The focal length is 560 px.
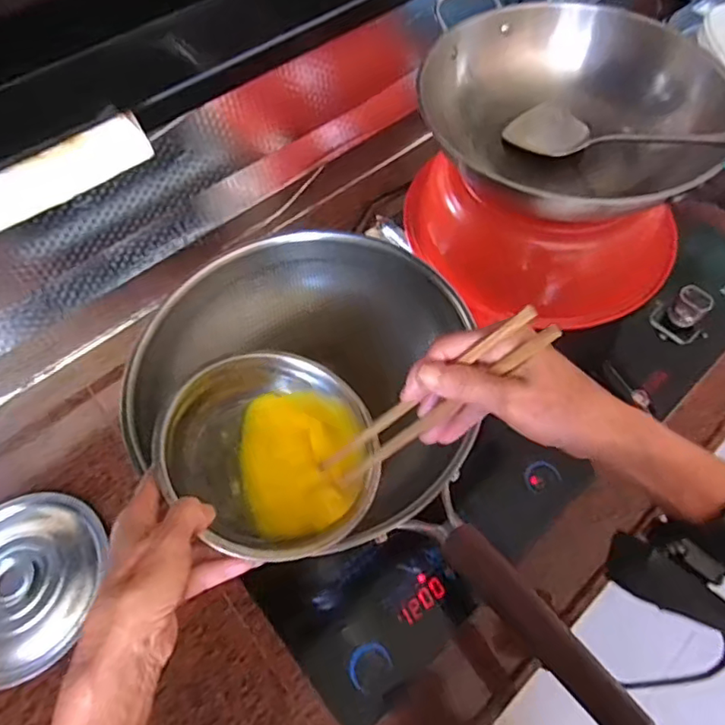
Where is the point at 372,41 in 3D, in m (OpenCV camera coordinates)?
(0.018, -0.543, 0.895)

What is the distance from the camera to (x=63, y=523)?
59.9 cm

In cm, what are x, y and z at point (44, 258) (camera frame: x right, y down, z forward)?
(-34.2, -11.6, 60.6)

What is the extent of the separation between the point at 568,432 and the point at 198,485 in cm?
26.3

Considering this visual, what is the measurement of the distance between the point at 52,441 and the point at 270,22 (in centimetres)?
64.0

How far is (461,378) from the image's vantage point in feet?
1.049

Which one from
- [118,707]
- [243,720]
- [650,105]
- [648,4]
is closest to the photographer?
[118,707]

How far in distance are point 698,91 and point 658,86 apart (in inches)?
1.87

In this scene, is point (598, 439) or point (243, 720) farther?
point (243, 720)

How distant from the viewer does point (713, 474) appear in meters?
0.294

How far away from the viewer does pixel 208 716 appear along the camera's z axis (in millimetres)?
522

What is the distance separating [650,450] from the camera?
297mm

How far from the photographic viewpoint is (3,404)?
684mm

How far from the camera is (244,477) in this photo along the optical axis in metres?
0.447

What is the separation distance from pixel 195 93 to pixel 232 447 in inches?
16.41

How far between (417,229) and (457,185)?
11.1cm

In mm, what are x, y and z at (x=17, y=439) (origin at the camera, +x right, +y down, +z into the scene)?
(-385, 82, 650)

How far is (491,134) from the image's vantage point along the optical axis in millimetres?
672

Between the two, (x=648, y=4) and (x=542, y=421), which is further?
(x=648, y=4)

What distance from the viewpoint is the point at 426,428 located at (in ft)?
1.211

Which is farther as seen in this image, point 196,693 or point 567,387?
point 196,693

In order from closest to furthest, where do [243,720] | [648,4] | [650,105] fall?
[243,720], [650,105], [648,4]

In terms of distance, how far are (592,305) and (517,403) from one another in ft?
1.476
